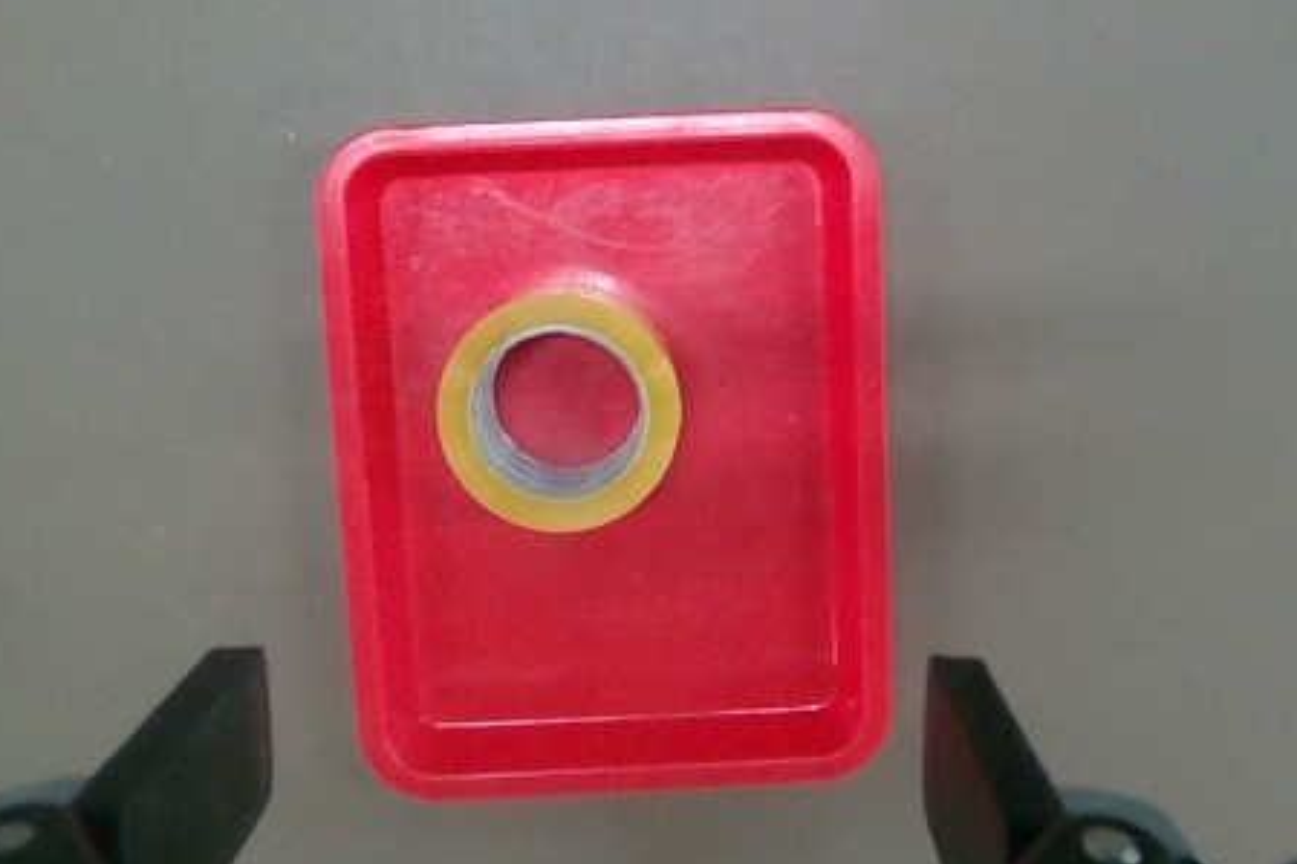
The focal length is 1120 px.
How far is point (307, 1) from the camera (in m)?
0.543
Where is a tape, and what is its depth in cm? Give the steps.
Pixel: (463, 446)
Edge pixels: (474, 325), (646, 497)
Size in the image = sqrt((646 - 474)**2 + (497 - 325)**2) = 243 px
Actual size ~ 11.2 cm
Depth = focal length * actual size / size in the image = 1120 * 11.2 / 243 = 51.6 cm
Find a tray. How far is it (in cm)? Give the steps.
Pixel: (761, 590)
Edge pixels: (595, 119), (624, 789)
Size in the image = sqrt((624 - 595)**2 + (789 - 119)**2) = 671 px
Actual size ~ 33.4 cm
Depth = focal length * actual size / size in the image = 1120 * 33.4 / 671 = 55.7 cm
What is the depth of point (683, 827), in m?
0.588
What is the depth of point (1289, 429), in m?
0.570
